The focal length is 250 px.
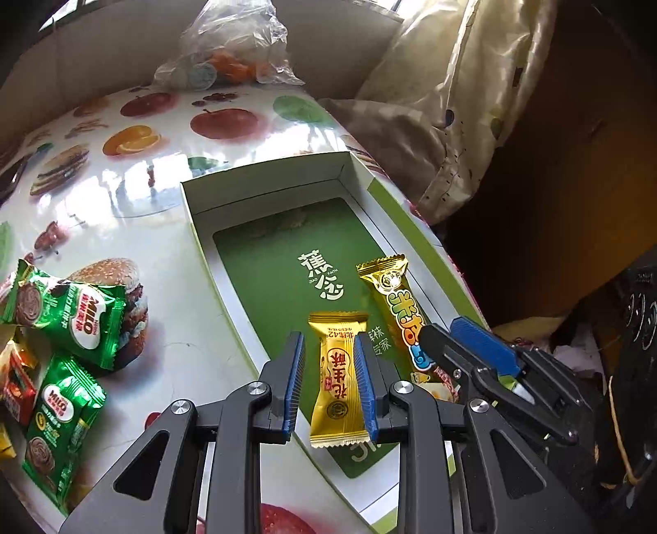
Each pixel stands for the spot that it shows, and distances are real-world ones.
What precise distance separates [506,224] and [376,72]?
0.559 meters

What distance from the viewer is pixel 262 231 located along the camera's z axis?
7.03 inches

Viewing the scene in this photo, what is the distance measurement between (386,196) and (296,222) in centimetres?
7.5

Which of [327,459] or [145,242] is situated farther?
[145,242]

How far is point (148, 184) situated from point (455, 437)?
261mm

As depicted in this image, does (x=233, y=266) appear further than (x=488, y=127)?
No

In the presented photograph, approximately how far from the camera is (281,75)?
274mm

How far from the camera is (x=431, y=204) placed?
0.505 meters

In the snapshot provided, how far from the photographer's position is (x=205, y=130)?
22.2 cm

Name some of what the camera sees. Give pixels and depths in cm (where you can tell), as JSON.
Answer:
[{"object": "food-print table", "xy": [122, 197], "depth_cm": 15.6}, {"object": "red-yellow pack", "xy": [16, 377]}, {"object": "short gold snack pack", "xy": [337, 377], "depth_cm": 12.7}, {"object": "box", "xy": [263, 197], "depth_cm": 19.1}]

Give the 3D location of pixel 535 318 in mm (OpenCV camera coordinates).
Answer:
(719, 145, 640)

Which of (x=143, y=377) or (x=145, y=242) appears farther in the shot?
(x=145, y=242)

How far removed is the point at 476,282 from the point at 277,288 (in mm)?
809

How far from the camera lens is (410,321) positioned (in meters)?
0.152

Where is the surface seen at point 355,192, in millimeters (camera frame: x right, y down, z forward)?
(26, -75, 217)

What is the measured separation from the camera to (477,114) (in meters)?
0.387

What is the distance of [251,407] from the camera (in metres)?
0.068

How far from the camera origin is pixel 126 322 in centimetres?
11.9
